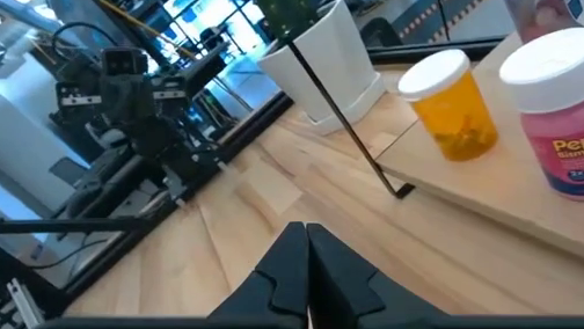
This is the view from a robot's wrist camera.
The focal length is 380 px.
<question>Quick one: pixel x=197, y=22 or pixel x=365, y=287, which is farther out from the camera?</question>
<answer>Pixel x=197, y=22.</answer>
<question>Camera-to-pixel x=547, y=133 range (cm)?</question>
<answer>18.3 centimeters.</answer>
<question>Compared with pixel x=68, y=111, is pixel x=231, y=148 farther from the camera? (yes/no)</question>
<answer>Yes.</answer>
